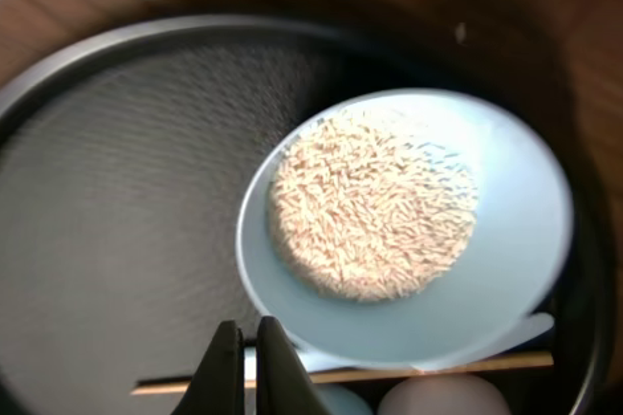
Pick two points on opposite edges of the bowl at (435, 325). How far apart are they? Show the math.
True size ≈ 13.1 cm
Edge pixels: (236, 228), (571, 228)
Size in the image = 571 - 236 = 335 px
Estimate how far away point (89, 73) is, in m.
0.197
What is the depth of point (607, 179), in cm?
19.8
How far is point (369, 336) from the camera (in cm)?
20.5
